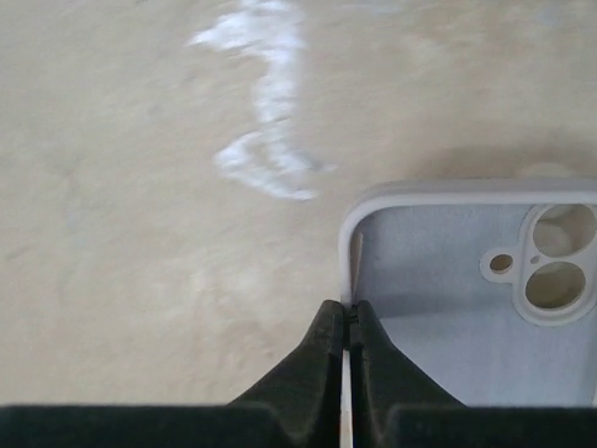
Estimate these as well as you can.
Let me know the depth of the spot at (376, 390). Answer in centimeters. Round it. 8 cm from the camera.
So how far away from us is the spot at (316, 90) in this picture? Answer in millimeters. 159 mm or so.
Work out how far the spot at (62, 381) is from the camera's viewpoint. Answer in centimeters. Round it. That's 24 cm.
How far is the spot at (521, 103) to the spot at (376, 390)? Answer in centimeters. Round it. Approximately 10 cm.
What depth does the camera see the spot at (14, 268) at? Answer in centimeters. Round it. About 22 cm from the camera.
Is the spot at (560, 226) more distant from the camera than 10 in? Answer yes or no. no
